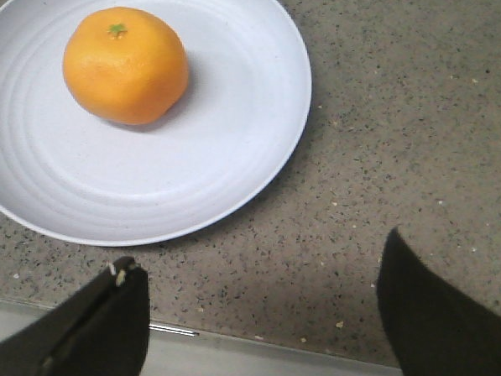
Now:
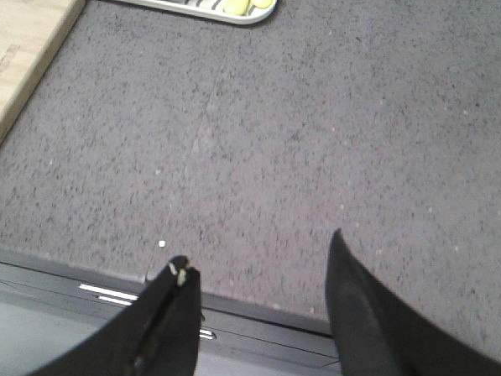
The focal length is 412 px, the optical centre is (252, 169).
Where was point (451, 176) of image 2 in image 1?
[463, 159]
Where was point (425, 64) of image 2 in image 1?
[425, 24]
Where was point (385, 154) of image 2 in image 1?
[383, 135]
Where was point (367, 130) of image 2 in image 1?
[361, 107]
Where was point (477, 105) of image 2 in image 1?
[488, 71]
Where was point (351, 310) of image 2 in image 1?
on the gripper
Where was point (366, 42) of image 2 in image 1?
[354, 0]
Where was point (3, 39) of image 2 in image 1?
out of view
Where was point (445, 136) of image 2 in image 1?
[452, 110]
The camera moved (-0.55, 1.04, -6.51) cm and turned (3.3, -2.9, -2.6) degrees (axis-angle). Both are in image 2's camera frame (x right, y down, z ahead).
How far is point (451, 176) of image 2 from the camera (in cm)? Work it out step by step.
Match in image 1: (463, 159)
Lens distortion: small
Corrected for the turn = (463, 159) rotated by (-3.3, 2.9, 2.6) degrees = (490, 193)
Shift in x = 490 − 451 = 39 px
Pixels from centre = 490 − 252 = 238 px
Depth = (focal length × move right − pixels from centre × move ahead) / shift = (412 × (-0.55) − 238 × (-6.51)) / 39 = (-226.6 − (-1549.38)) / 39 = 1322.78 / 39 = 33.9 cm
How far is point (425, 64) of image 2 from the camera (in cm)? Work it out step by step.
Match in image 1: (425, 24)
Lens distortion: small
Corrected for the turn = (425, 24) rotated by (-3.3, 2.9, 2.6) degrees = (453, 56)
Shift in x = 453 − 425 = 28 px
Pixels from centre = 453 − 252 = 201 px
Depth = (focal length × move right − pixels from centre × move ahead) / shift = (412 × (-0.55) − 201 × (-6.51)) / 28 = (-226.6 − (-1308.51)) / 28 = 1081.91 / 28 = 38.6 cm
